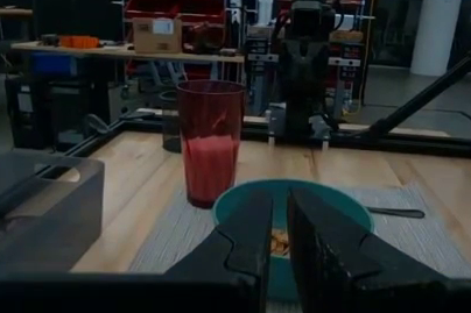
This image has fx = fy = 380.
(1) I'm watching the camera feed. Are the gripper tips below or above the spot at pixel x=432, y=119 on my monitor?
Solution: below
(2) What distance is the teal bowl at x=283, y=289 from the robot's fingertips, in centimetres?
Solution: 24.0 cm
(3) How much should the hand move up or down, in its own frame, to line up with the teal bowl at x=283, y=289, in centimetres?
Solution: down by 17.5 cm
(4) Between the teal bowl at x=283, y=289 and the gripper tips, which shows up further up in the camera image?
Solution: the gripper tips
